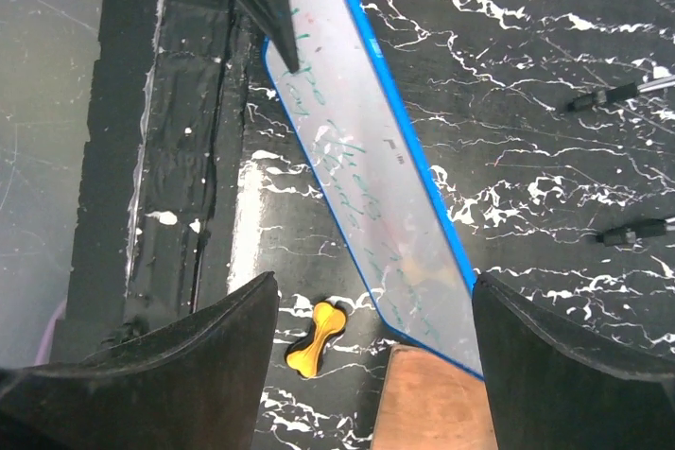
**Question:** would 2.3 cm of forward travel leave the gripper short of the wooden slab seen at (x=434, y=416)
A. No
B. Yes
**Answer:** B

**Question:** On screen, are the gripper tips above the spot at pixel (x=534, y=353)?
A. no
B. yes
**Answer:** B

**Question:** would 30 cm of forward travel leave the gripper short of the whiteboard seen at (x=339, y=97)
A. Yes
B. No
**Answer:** B

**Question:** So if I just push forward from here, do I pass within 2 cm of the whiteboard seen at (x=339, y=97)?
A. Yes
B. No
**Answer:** B

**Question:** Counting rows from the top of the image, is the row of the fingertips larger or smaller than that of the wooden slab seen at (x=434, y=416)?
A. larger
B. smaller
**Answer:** B

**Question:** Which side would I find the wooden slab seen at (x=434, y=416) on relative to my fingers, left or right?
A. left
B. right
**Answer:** B

